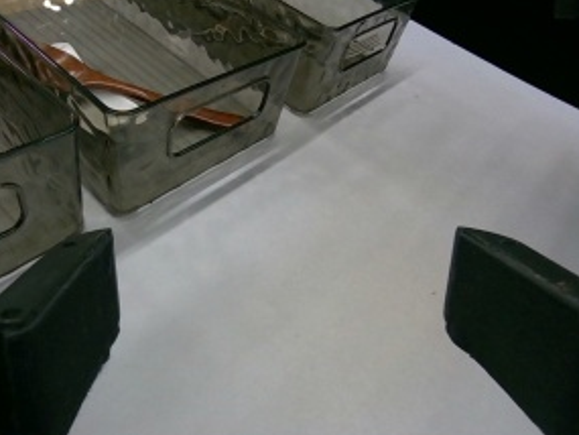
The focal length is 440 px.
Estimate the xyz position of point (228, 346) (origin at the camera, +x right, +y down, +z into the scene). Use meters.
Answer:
(-0.031, 0.066, 0.222)

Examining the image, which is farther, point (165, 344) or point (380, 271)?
point (380, 271)

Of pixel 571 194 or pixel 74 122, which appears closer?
pixel 74 122

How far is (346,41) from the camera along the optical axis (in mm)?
341

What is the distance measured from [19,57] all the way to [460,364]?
298 millimetres

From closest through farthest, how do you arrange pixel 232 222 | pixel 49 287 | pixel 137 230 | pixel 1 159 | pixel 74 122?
pixel 49 287, pixel 1 159, pixel 74 122, pixel 137 230, pixel 232 222

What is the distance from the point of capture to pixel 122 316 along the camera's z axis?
0.709 ft

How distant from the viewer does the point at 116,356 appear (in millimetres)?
202

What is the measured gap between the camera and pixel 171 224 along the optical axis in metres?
0.261

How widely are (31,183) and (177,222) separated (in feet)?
0.305

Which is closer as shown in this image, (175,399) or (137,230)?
(175,399)

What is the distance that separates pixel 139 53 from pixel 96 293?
1.098ft

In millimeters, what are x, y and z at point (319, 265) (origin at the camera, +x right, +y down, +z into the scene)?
(18, 29, 273)

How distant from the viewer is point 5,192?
0.240 metres

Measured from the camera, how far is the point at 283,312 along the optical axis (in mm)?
244

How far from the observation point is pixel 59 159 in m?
0.189

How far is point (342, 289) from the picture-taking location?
26.5 cm

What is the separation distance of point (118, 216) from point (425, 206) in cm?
21.8

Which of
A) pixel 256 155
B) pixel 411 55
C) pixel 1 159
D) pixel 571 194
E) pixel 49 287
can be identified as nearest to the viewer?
pixel 49 287

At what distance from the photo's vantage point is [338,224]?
300 millimetres

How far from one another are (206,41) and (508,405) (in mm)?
323

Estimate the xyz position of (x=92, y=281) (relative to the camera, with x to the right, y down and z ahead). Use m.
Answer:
(-0.038, 0.012, 0.081)

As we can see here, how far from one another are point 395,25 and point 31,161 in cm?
33.8
